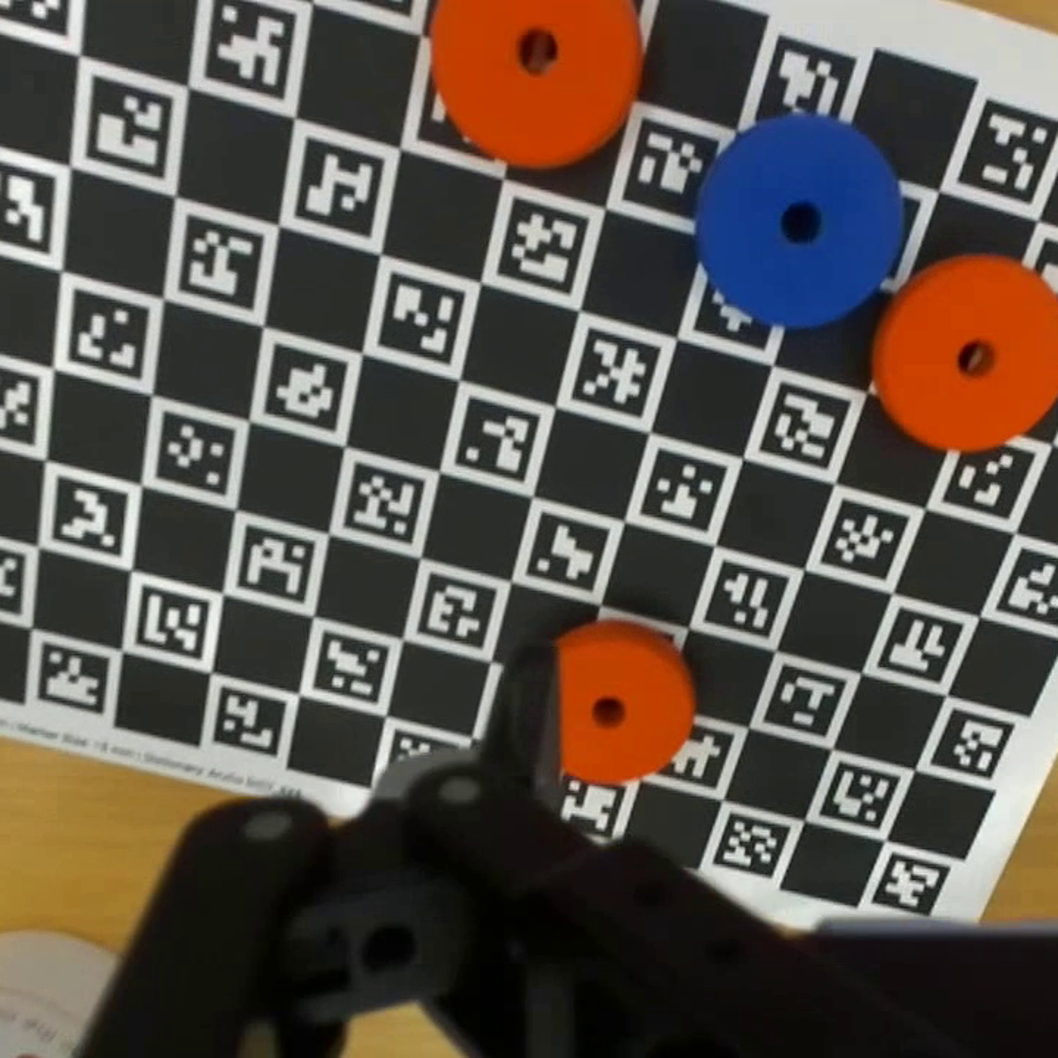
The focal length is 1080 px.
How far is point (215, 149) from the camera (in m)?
0.203
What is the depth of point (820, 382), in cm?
21.6
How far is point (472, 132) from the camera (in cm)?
19.1
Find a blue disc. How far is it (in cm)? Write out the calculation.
Location: (792, 169)
Edges: (719, 294), (878, 148)
Size in pixels = sqrt((878 - 719)^2 + (294 - 148)^2) = 216 px
Physical size ≈ 3.8 cm
Depth = focal length * physical size / size in pixels = 1080 * 3.8 / 216 = 19.0 cm
